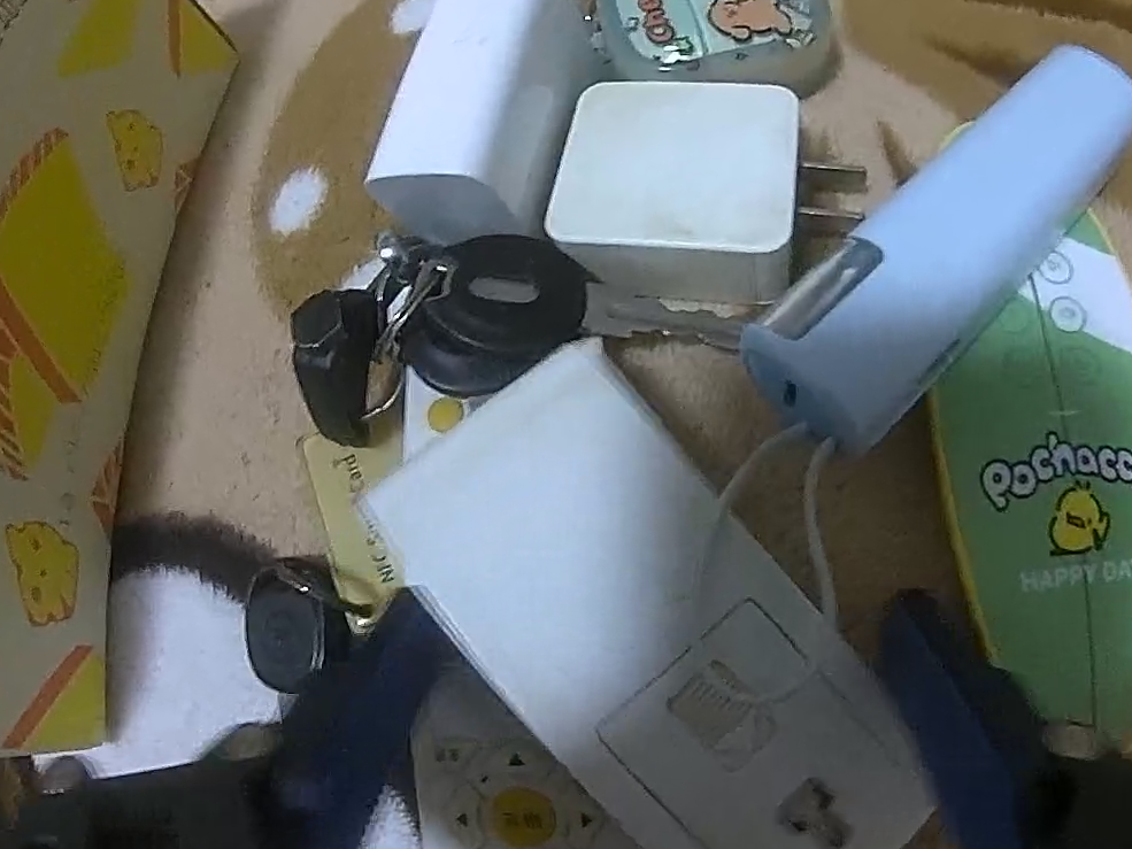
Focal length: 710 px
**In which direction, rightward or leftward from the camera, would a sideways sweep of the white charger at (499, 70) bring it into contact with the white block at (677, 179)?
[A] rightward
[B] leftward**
[A] rightward

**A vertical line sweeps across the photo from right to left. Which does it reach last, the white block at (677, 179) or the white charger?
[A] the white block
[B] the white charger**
[B] the white charger

